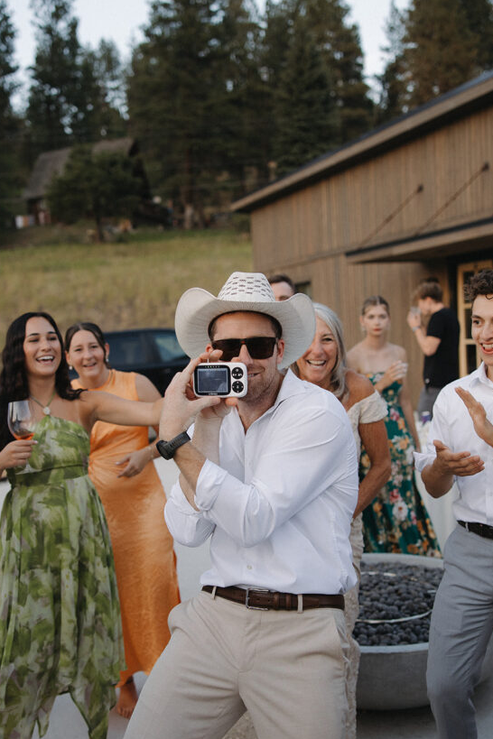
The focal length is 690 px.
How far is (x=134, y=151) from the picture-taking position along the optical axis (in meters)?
53.0

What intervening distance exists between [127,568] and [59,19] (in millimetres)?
62684

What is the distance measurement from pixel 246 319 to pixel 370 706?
204cm

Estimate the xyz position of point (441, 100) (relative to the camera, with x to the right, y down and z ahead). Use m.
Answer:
(3.26, -4.51, 11.94)

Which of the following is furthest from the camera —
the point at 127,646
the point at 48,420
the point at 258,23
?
the point at 258,23

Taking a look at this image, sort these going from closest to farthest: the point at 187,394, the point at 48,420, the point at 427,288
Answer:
the point at 187,394
the point at 48,420
the point at 427,288

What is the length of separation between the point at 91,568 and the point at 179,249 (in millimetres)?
40437

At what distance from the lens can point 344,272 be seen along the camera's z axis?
15780 millimetres

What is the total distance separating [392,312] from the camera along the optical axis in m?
14.2

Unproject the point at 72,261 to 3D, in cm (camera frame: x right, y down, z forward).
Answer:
(-1001, -622, 3981)

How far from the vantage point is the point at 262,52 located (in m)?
52.8

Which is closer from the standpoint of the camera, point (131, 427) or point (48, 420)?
point (48, 420)

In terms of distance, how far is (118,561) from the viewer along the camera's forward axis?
3.48 meters

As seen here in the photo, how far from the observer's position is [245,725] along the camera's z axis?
9.14ft

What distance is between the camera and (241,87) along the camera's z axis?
48.8m

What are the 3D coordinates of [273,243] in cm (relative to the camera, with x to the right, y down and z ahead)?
(72, -343, 1902)

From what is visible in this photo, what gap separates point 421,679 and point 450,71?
46.5 meters

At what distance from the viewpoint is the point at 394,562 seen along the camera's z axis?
4145 millimetres

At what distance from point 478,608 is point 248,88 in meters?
51.0

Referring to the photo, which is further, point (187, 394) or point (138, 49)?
point (138, 49)

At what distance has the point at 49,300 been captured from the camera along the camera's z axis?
32.4 m

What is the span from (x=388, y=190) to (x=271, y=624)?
13.3 metres

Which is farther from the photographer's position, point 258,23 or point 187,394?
point 258,23
